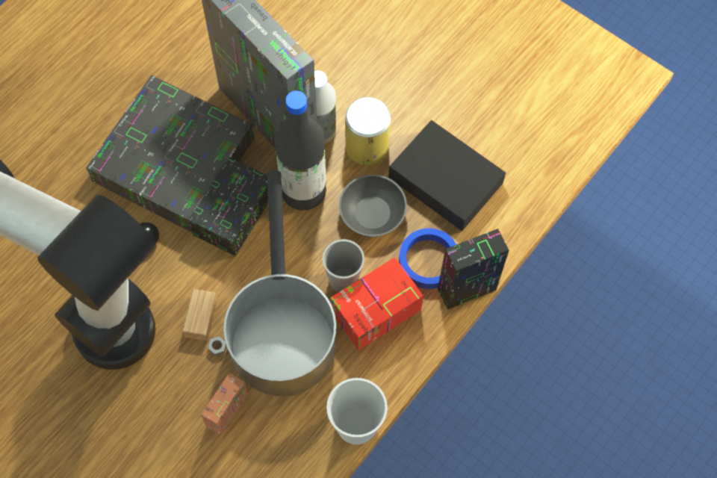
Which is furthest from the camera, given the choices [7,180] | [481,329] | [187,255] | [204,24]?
[481,329]

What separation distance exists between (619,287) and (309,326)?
46.11 inches

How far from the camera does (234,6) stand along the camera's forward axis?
1772 mm

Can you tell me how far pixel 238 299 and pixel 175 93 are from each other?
0.40 meters

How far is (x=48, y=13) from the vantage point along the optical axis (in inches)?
83.34

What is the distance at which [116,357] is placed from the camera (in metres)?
1.83

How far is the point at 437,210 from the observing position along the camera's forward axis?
1.96 meters

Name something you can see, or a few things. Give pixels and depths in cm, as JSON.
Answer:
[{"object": "can", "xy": [367, 131], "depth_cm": 190.3}, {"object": "box", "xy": [472, 268], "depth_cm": 176.4}]

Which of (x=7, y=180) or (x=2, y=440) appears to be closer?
(x=7, y=180)

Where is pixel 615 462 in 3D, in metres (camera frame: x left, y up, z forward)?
(-0.578, -0.503, 2.656)

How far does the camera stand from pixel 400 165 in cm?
195.3

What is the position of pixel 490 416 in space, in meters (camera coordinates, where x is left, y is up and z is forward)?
(-0.301, -0.405, 2.696)

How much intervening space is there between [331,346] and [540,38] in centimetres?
71.2

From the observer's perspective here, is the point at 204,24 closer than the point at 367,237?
No

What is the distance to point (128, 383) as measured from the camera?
1.85 metres

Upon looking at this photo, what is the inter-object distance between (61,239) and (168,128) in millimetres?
579

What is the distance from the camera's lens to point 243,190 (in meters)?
1.91

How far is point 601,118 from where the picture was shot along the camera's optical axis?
80.33 inches
